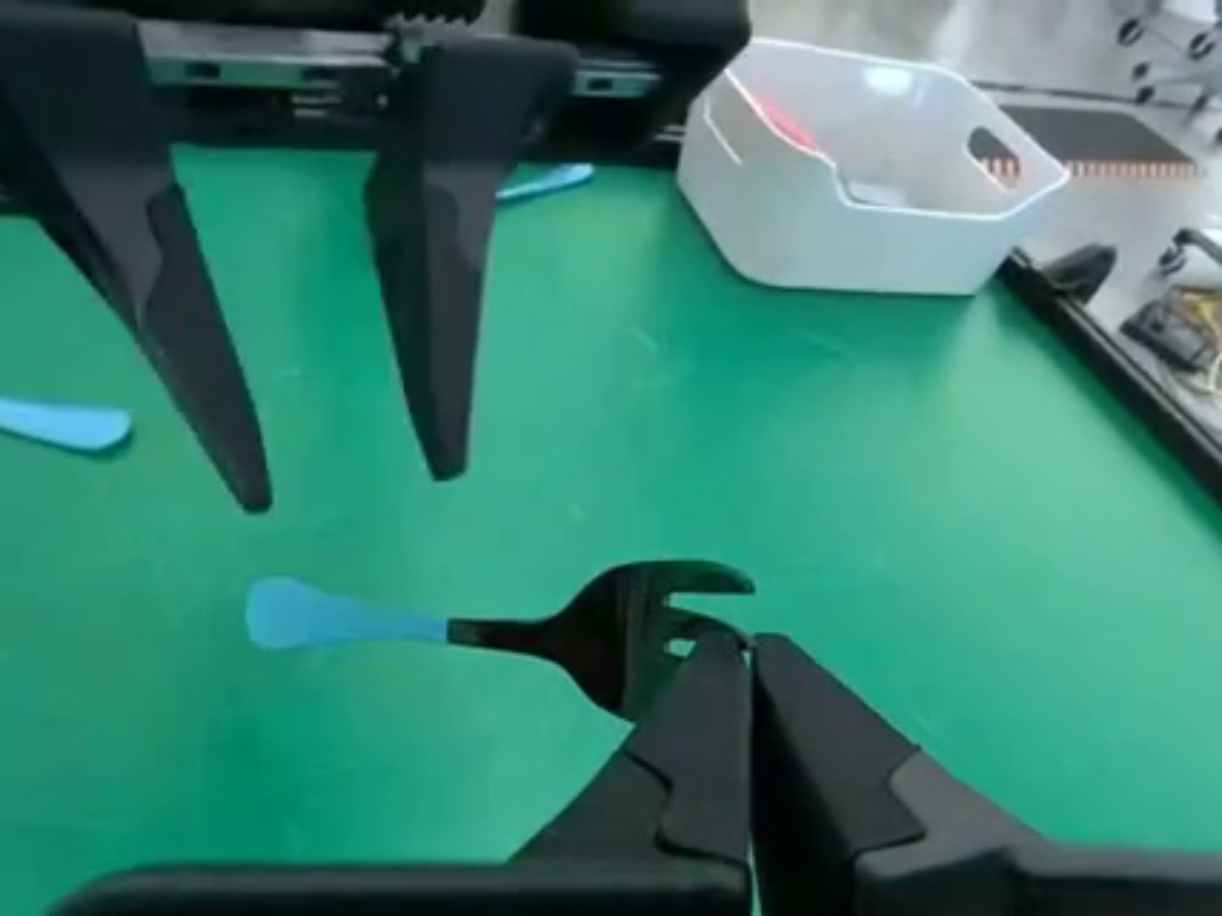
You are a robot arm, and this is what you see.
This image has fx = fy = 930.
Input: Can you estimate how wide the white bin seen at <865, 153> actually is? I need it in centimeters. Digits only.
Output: 21.0
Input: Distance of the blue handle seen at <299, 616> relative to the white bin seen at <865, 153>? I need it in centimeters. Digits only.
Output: 49.7
